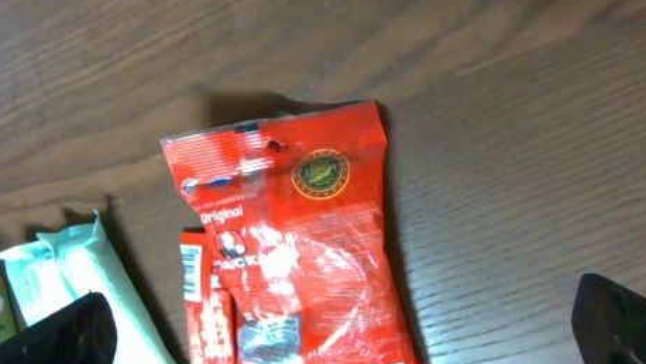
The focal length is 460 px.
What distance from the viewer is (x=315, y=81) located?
25.0 centimetres

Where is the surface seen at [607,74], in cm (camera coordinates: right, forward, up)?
(13.7, 21.4, 5.2)

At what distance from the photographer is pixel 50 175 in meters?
0.305

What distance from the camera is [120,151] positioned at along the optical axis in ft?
0.946

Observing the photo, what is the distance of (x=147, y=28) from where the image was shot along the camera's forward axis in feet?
0.890

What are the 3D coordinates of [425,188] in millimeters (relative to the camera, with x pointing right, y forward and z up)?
(55, 244, -3)

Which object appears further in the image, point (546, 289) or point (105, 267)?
point (105, 267)

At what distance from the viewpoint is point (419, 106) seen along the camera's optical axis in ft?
0.782

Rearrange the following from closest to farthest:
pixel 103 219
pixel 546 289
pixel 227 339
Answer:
pixel 546 289
pixel 227 339
pixel 103 219

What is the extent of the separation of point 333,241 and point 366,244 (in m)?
0.016

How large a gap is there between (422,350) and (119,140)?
221 millimetres

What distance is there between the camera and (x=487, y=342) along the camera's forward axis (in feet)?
0.813

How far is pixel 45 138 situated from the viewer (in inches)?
11.85

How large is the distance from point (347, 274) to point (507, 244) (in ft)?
0.279

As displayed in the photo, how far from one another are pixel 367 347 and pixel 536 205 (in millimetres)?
112

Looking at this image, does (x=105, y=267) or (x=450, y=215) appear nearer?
(x=450, y=215)

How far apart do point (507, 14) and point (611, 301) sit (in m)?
0.178

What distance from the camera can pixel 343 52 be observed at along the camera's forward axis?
244 millimetres

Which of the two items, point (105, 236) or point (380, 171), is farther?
point (105, 236)

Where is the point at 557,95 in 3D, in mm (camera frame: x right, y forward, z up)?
(116, 221, 43)

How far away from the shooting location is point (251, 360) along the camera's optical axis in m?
0.256

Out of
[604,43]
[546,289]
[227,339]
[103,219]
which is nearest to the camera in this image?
[604,43]

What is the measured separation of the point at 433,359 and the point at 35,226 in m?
0.270
